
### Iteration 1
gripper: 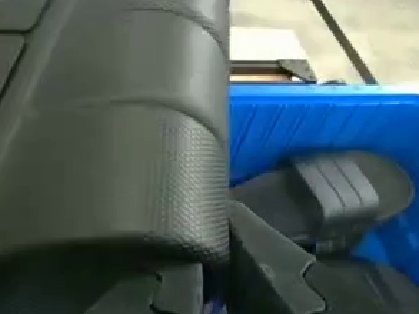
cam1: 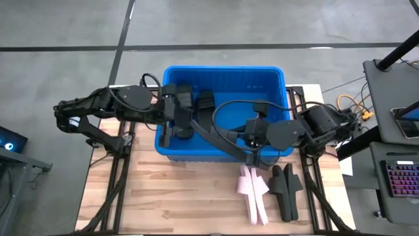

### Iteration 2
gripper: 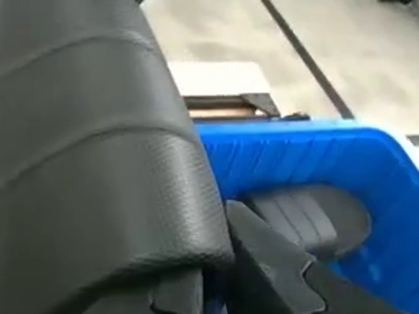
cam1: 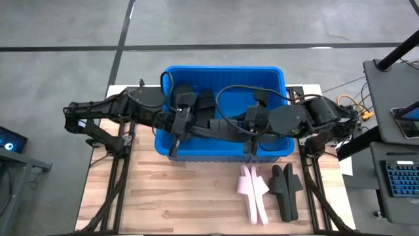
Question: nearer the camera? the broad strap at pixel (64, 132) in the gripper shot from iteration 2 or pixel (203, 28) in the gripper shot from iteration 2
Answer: broad strap at pixel (64, 132) in the gripper shot from iteration 2

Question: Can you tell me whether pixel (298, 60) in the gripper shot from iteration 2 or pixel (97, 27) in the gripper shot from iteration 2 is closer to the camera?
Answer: pixel (97, 27) in the gripper shot from iteration 2

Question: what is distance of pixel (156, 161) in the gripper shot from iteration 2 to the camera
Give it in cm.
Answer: 8.5

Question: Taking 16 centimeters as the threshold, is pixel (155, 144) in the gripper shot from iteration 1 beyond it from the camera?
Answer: no

